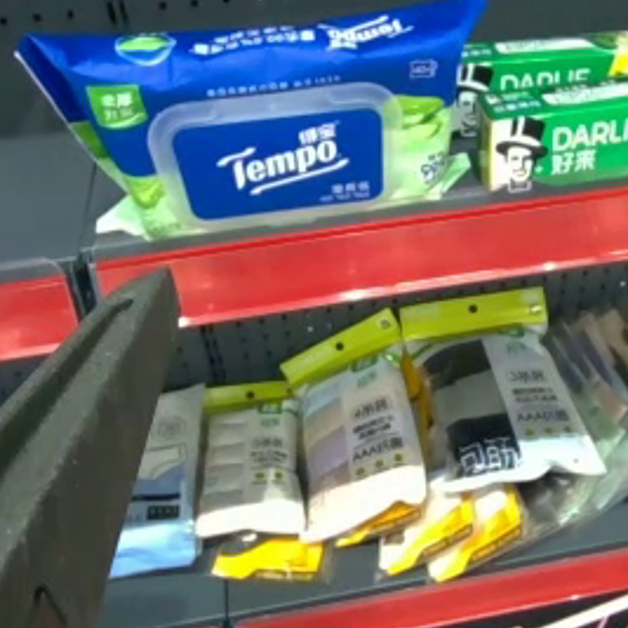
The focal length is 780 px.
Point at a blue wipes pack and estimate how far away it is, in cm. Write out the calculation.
Position in the image: (257, 125)
Edges: (250, 28), (269, 223)
Apparent span = √((269 - 250)² + (223 - 28)²) = 196 px
Real span ≈ 10.0 cm
Depth = focal length × real span / apparent span = 780 × 10.0 / 196 = 39.8 cm
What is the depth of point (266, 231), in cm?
41.2
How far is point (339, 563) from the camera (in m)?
0.826
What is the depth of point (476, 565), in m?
0.847
